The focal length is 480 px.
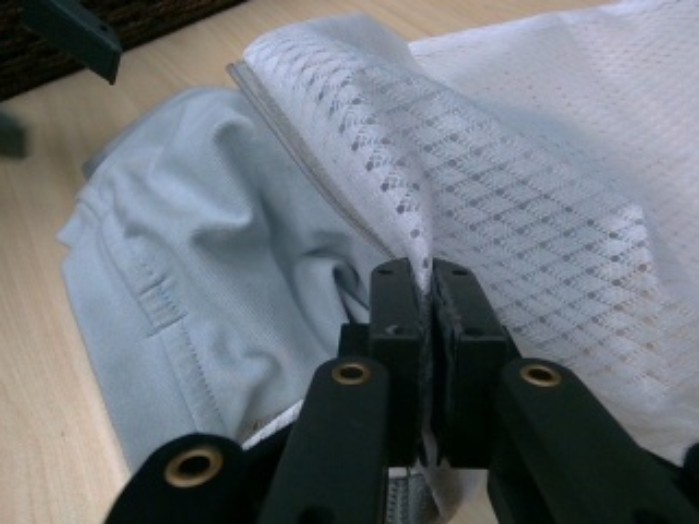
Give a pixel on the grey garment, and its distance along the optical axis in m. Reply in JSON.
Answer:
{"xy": [193, 263], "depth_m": 0.189}

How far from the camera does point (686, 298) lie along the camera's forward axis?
167 mm

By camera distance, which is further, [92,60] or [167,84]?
[167,84]

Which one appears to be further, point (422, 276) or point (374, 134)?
point (374, 134)

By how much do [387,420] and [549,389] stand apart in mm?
23

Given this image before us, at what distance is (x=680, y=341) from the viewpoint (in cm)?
16.0

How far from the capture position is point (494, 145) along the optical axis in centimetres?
16.3

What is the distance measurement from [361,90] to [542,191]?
2.87 inches

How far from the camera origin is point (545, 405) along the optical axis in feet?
0.201

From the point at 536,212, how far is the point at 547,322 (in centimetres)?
3.9

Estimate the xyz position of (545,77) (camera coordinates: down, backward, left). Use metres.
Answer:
(-0.102, -0.256, -0.108)

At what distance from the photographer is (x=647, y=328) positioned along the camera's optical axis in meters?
0.160

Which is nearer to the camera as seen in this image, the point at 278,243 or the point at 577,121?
the point at 278,243

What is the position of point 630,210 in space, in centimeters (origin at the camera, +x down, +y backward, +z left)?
(-1.8, -16.3, -10.0)

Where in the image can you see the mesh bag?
(588, 177)

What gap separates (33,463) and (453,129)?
19.4 cm

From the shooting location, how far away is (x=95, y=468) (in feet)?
0.572

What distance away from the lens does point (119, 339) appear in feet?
0.631

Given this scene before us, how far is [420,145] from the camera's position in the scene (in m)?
0.160
